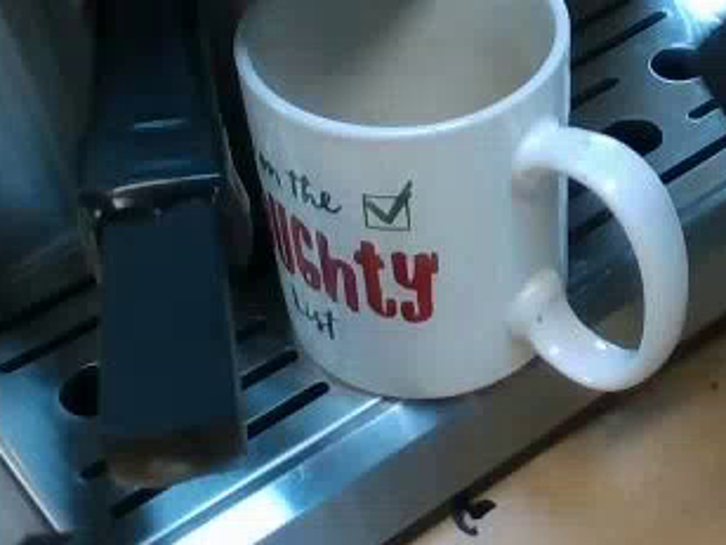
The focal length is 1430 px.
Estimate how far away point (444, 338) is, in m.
0.367
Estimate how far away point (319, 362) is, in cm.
39.1
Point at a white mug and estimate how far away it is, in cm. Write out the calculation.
Pixel: (404, 64)
Edge pixels: (268, 209), (620, 143)
Span in pixels = √((620 - 268)² + (209 - 143)²) = 358 px
True span ≈ 9.0 cm
Distance = focal length × true span / span in pixels = 1430 × 9.0 / 358 = 35.9 cm
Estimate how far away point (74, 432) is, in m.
0.377
